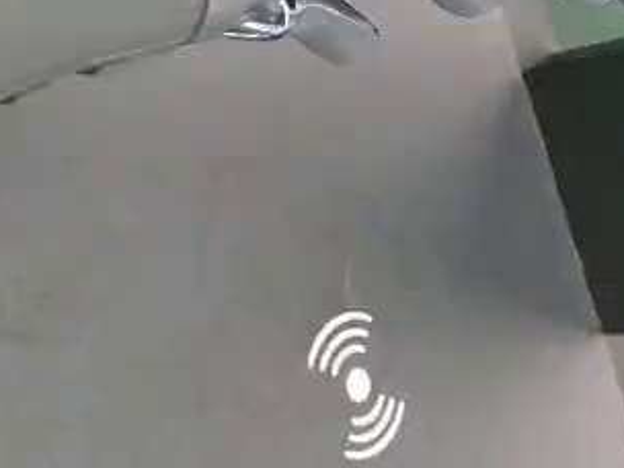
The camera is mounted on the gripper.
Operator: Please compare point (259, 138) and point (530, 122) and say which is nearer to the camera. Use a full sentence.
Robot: Point (259, 138) and point (530, 122) differ in depth, and the closer of them is point (259, 138).
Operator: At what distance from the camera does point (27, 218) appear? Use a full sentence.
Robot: The estimated depth of point (27, 218) from the camera is 247 millimetres.
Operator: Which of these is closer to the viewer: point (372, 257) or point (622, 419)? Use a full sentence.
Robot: Between point (622, 419) and point (372, 257), the nearer to the camera turns out to be point (372, 257).
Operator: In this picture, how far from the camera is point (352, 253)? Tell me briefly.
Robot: The depth at point (352, 253) is 335 millimetres.
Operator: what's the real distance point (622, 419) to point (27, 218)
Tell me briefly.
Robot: The distance from point (622, 419) to point (27, 218) is 348 millimetres.
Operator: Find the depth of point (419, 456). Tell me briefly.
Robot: Looking through the camera, point (419, 456) is about 351 millimetres away.
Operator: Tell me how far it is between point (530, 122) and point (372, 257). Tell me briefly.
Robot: The straight-line distance between point (530, 122) and point (372, 257) is 139 millimetres.
